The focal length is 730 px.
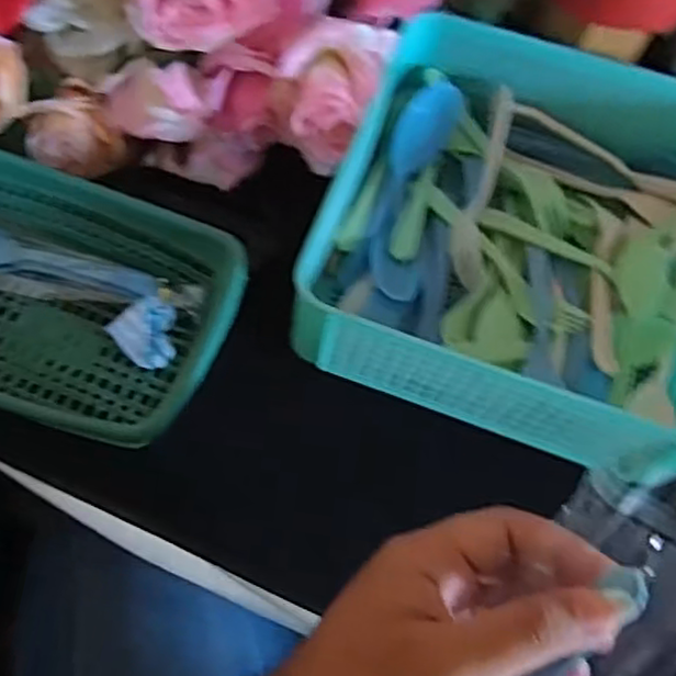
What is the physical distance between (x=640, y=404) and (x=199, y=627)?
306 millimetres

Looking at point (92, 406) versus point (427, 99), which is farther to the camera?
point (427, 99)

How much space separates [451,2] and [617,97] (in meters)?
0.129

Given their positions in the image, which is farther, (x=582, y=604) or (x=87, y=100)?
(x=87, y=100)

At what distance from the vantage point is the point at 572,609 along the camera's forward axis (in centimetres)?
26.0

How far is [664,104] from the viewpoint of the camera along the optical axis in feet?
1.746

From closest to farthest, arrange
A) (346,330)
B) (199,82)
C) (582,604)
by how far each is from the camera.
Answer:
(582,604) → (346,330) → (199,82)

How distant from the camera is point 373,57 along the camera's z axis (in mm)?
460

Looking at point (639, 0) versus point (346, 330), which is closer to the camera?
point (346, 330)

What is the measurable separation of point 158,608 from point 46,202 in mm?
271

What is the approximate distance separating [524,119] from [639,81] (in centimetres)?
7.1

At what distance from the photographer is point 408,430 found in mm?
459

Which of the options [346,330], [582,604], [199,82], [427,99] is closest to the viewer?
[582,604]

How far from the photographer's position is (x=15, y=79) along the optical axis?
45.2 centimetres

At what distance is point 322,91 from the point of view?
1.496 feet

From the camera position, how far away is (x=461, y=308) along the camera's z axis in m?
0.487

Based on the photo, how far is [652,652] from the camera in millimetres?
265

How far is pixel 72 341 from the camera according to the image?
44.7 cm

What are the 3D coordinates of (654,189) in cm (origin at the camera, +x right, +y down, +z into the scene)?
(20.9, -9.8, 55.0)

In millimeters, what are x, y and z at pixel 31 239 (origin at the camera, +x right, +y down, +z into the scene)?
(-203, -65, 458)

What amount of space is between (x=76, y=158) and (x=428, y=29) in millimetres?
249

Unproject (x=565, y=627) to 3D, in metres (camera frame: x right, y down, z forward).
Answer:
(0.075, 0.099, 0.255)

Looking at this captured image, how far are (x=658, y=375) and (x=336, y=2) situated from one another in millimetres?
309
